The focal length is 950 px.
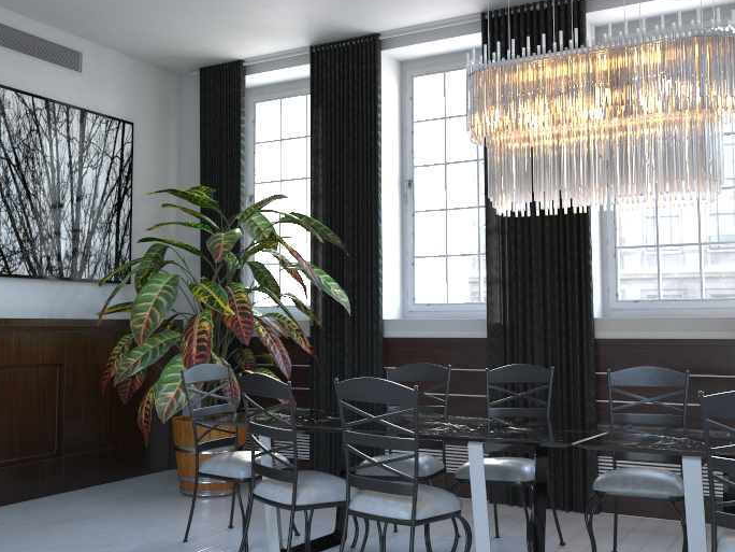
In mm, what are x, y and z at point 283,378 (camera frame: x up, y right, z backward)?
(-786, -652, -7371)

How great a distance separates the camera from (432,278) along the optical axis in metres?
7.13

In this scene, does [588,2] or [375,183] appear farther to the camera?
[375,183]

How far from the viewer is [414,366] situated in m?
5.49

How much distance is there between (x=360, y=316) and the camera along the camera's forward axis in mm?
6920

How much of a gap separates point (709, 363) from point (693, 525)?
88.6 inches

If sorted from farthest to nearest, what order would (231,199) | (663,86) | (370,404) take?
(231,199)
(370,404)
(663,86)

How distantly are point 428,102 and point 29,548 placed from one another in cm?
416

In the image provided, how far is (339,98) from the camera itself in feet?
23.3

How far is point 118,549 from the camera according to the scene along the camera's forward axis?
198 inches

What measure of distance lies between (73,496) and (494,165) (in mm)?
3943

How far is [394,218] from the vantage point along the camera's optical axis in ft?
23.6

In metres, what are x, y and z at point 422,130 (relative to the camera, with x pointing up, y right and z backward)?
(1.11, 0.42, -7.22)

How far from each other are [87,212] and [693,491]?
15.9 feet

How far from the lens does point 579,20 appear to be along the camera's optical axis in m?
6.18

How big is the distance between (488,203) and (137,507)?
3.05 meters

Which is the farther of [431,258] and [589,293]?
[431,258]

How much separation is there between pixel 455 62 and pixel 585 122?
3.10 meters

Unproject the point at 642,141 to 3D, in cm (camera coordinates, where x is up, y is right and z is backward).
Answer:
(57, 116, -403)

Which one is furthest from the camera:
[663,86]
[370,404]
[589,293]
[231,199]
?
[231,199]

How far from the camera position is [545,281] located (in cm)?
623

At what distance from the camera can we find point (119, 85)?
24.2 ft

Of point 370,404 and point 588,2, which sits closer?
point 588,2
